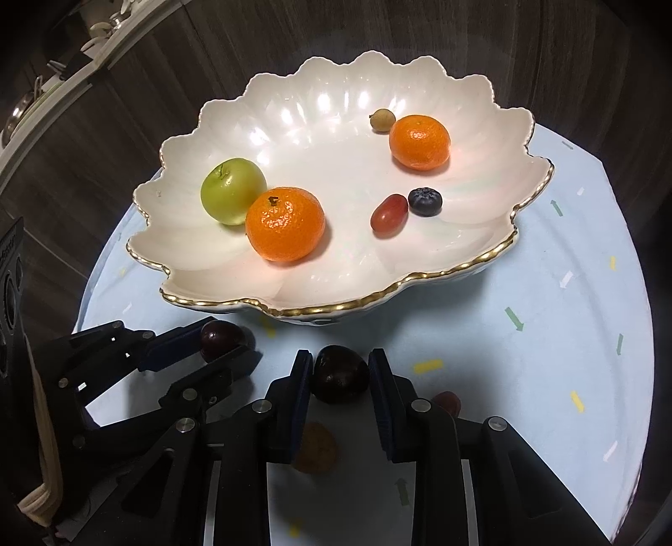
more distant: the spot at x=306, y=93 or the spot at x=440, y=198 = the spot at x=306, y=93
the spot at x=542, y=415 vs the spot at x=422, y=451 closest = the spot at x=422, y=451
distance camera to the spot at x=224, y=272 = 148 mm
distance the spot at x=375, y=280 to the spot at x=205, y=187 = 132 mm
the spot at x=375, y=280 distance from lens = 133 mm
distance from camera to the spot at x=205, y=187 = 153 mm
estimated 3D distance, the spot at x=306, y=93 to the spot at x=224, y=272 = 207 mm
